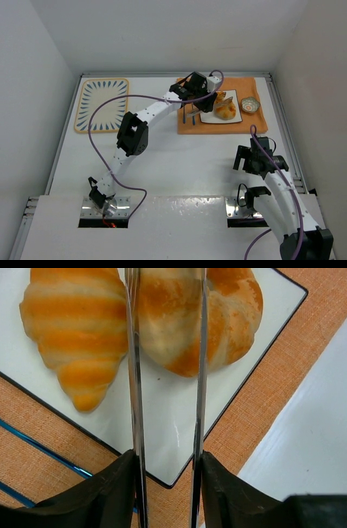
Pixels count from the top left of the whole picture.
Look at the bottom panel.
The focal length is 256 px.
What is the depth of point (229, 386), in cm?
22.6
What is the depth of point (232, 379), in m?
0.226
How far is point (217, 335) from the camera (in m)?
0.168
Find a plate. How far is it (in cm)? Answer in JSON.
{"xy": [165, 425], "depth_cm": 21.9}
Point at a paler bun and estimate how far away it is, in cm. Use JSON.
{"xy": [230, 313], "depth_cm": 17.9}
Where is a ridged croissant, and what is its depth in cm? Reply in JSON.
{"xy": [77, 327], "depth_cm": 16.8}
